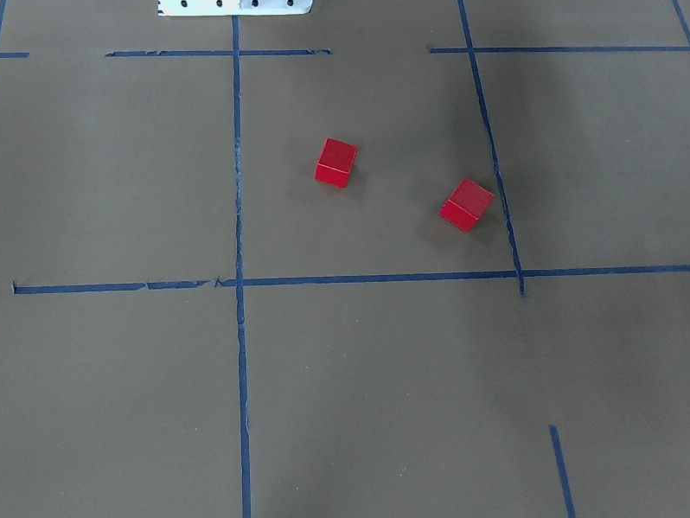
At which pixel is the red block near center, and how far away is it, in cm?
(335, 163), 86.3 cm
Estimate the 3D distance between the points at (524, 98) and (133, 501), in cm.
83.3
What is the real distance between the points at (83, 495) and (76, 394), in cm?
11.9
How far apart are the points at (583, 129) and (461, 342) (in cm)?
42.2
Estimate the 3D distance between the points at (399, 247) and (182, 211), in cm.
32.1
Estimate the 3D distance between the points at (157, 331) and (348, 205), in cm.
32.7
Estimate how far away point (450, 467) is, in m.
0.750
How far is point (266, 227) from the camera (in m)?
0.875
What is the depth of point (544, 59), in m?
1.021
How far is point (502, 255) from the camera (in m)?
0.875
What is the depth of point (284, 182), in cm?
90.4
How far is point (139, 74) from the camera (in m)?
0.972
